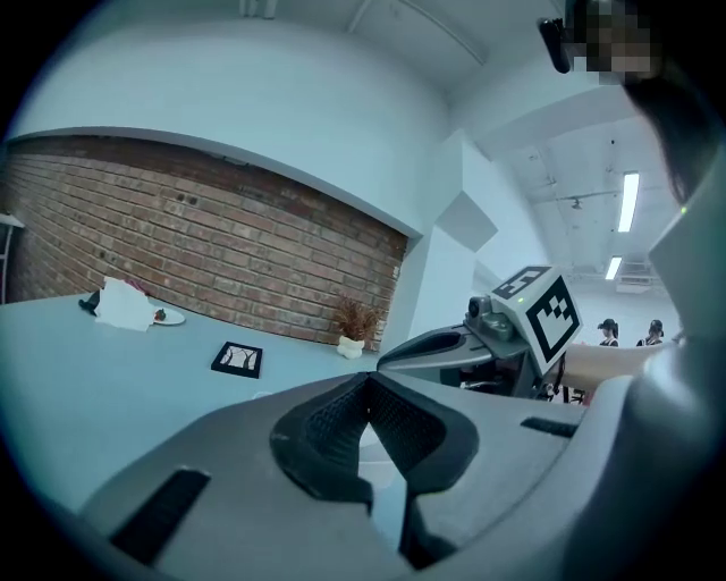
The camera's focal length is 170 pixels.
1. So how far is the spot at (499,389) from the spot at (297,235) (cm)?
About 80.0cm
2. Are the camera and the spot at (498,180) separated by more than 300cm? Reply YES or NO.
NO
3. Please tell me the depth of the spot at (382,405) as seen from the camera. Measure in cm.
About 8.8cm
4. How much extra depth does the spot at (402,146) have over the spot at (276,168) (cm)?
About 20.5cm
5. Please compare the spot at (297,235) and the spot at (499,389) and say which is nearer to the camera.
The spot at (499,389)
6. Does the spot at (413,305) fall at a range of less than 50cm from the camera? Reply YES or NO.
NO
